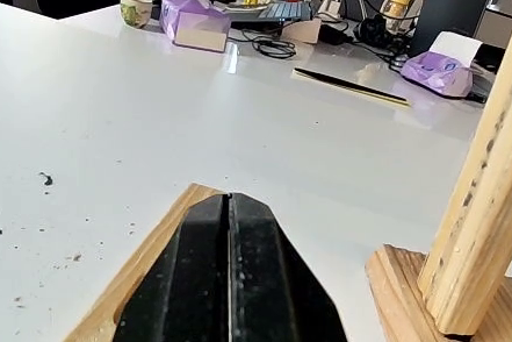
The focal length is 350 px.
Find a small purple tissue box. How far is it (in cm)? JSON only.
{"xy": [197, 27], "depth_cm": 59.6}
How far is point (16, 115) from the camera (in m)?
0.30
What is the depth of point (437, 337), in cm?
18.6
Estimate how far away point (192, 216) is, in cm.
8.2
